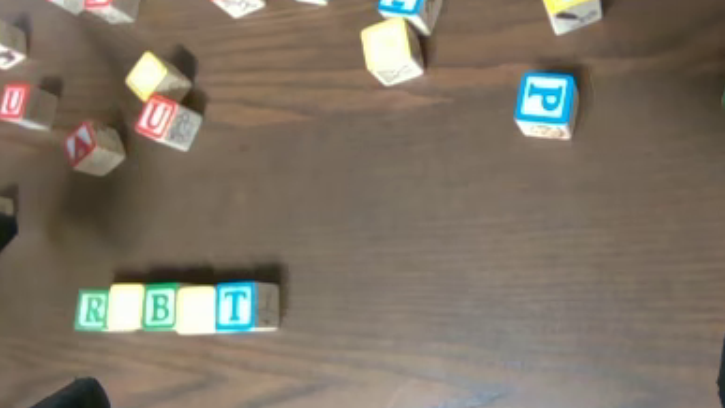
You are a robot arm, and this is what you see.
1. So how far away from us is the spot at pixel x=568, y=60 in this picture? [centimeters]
Approx. 36.5 centimeters.
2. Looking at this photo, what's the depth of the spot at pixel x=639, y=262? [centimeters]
Approx. 32.6 centimeters.
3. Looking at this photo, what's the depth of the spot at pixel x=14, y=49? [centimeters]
Approx. 56.4 centimeters.
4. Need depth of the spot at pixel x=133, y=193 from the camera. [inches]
Approx. 19.2 inches.
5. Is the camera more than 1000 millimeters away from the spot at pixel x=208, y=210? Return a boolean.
False
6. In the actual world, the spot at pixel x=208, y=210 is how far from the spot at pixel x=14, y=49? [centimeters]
Approx. 27.1 centimeters.
